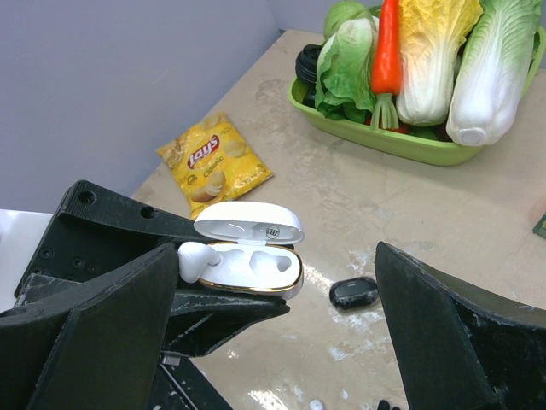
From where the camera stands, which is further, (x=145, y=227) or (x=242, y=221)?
(x=145, y=227)

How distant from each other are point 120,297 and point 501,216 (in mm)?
493

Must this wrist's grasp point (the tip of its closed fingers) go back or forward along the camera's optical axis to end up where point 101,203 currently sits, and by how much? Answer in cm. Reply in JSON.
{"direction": "forward", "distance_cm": 2.9}

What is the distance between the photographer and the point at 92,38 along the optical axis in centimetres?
59.3

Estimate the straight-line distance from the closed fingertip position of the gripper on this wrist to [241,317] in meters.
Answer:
0.047

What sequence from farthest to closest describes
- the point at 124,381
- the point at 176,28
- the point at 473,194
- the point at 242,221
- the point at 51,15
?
the point at 176,28
the point at 51,15
the point at 473,194
the point at 242,221
the point at 124,381

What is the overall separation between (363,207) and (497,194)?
18.6 centimetres

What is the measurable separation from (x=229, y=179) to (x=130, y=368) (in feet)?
1.746

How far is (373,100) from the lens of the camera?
1.584 feet

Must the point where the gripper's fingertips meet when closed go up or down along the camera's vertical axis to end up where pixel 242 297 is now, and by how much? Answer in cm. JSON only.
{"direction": "down", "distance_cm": 2.3}

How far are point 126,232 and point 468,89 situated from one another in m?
0.407

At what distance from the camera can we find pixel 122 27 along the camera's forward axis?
0.621 metres

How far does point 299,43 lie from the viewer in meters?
0.807

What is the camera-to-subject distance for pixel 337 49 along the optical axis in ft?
1.608

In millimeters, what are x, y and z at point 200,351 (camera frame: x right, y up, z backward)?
(-45, -81, -192)

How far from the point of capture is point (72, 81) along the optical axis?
59.8 cm

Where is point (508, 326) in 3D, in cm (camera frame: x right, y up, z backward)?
(4.3, -2.2, -6.2)

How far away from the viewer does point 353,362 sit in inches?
16.56

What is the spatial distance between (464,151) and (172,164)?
0.541 meters

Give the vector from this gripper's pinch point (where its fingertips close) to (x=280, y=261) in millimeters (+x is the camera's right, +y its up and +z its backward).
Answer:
(2, -7, -10)

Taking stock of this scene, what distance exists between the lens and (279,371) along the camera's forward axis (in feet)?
1.461

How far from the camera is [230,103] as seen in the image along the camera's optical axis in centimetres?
77.9

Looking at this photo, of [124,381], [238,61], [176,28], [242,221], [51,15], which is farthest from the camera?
[238,61]

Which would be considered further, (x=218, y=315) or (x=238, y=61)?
(x=238, y=61)

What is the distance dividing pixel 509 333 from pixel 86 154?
75.4 cm

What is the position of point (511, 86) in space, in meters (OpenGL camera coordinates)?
(0.271, 0.144, -0.388)

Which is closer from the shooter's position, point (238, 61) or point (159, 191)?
point (159, 191)
